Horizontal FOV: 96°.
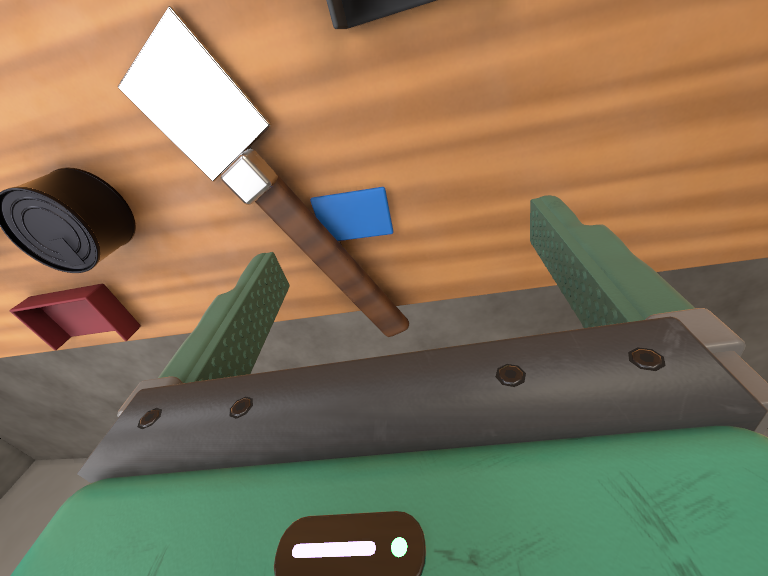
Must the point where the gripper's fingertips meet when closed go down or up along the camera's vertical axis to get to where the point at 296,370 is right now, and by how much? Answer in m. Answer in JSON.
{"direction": "down", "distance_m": 0.035}

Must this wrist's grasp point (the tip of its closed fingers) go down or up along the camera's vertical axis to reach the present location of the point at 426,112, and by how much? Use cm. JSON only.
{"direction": "up", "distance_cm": 9.7}

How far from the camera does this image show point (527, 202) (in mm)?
257

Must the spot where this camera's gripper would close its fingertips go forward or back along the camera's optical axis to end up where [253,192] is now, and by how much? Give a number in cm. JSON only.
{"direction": "forward", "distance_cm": 9.3}

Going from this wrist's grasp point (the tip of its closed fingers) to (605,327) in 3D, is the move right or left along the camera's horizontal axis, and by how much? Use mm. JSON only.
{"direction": "right", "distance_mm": 33}

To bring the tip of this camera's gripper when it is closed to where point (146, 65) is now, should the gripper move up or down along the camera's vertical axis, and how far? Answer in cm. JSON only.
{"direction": "up", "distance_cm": 12.5}

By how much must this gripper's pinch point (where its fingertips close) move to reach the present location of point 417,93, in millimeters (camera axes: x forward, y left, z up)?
(68, -15, 106)

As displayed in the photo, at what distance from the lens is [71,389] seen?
1.929 m

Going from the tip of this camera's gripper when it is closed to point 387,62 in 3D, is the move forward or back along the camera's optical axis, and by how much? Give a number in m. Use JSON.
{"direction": "forward", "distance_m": 0.060}

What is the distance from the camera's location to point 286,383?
0.069 meters

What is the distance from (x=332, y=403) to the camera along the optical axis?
6.2 centimetres

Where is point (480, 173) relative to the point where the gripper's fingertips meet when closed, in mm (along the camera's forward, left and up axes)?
(95, -63, 64)

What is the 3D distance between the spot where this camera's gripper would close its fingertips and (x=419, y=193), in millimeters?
122

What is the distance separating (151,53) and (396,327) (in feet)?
0.865

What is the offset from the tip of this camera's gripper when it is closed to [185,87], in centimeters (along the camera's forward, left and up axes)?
(7.4, 13.7, 11.3)

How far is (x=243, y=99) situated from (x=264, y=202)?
68 millimetres

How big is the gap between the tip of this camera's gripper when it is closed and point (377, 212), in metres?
0.124

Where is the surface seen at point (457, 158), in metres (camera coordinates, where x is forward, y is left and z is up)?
(0.242, -0.052, 0.091)

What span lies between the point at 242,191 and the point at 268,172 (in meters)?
0.023

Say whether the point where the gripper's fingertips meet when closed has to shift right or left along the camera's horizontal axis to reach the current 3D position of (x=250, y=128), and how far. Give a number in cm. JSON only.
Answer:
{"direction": "left", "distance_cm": 9.8}
